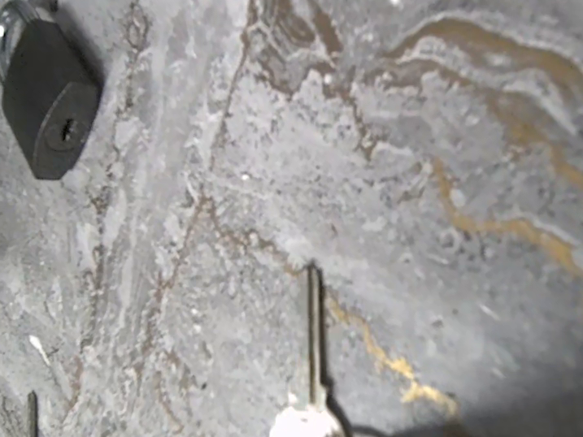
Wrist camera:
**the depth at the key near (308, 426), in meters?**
about 0.107 m

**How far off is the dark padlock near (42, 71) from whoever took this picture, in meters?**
about 0.145 m

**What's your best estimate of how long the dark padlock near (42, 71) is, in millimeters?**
about 51 mm

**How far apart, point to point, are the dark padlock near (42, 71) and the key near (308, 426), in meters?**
about 0.110 m

